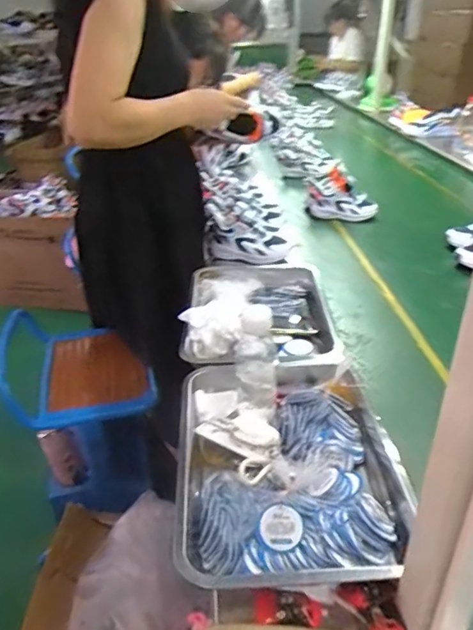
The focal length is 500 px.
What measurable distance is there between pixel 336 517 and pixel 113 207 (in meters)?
0.967

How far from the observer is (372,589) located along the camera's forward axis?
19.15 inches

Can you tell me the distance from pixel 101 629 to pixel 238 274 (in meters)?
0.710

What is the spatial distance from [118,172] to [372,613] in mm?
1029

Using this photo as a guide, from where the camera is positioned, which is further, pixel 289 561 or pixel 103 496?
pixel 103 496

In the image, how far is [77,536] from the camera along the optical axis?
1056 mm

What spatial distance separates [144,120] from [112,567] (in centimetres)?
83.3

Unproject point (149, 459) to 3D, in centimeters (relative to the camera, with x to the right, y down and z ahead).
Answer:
(-22.7, 38.0, 132.3)

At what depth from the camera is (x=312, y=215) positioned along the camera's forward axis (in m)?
1.568

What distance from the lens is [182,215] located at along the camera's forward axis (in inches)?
49.44

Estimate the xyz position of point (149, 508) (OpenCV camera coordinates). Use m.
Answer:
(-0.167, 0.374, 0.973)

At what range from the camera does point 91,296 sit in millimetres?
1449

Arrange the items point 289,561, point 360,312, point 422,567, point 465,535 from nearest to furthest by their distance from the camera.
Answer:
1. point 465,535
2. point 422,567
3. point 289,561
4. point 360,312

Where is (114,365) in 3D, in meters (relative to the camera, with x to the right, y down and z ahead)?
(-0.317, 0.132, 1.306)

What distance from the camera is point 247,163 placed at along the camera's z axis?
6.650ft

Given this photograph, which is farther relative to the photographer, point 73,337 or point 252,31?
point 252,31

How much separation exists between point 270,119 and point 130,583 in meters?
0.962

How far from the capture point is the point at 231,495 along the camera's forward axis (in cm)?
57.6

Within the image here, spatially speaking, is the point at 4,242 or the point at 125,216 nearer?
the point at 125,216

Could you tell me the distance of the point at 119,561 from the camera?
0.948 meters

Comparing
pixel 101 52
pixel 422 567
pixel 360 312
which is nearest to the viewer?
pixel 422 567

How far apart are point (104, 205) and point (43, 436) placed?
0.579 m

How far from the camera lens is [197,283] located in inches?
41.15
